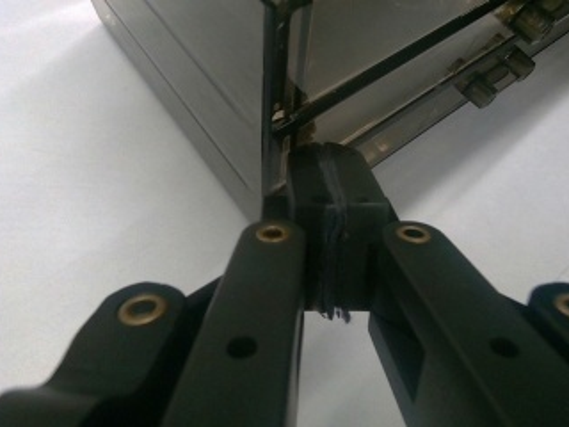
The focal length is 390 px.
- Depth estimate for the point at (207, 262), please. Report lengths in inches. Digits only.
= 6
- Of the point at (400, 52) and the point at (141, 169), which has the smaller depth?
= point at (400, 52)
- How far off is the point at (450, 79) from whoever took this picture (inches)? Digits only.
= 5
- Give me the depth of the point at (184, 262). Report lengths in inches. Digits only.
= 6
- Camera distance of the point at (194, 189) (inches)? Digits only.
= 6
